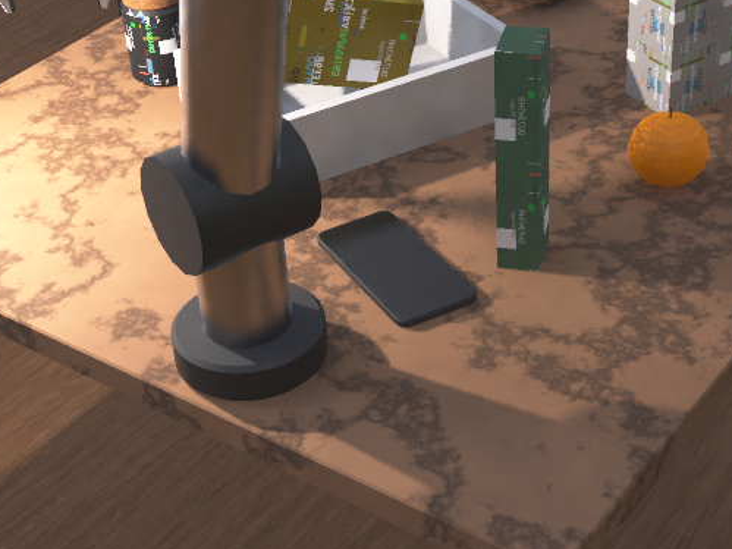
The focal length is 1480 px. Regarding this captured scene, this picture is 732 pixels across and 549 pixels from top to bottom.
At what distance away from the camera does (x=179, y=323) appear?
117.6cm

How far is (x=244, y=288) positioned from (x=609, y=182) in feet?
1.381

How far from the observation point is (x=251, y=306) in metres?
1.124

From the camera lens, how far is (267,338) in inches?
45.13

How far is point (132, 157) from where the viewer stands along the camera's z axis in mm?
1467

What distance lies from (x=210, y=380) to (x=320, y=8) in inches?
17.08

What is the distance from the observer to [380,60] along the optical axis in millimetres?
1452

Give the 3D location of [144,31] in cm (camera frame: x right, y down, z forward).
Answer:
(-23.3, -25.6, 154.3)

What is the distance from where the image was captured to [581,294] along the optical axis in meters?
1.235

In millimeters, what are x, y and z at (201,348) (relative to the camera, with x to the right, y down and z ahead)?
(-128, 58, 1148)

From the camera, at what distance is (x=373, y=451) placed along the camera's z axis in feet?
3.582

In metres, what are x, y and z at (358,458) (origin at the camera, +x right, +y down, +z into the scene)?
(-0.005, 0.135, 1.086)

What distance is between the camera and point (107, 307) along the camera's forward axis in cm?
126.0

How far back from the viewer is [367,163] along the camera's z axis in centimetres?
142.5
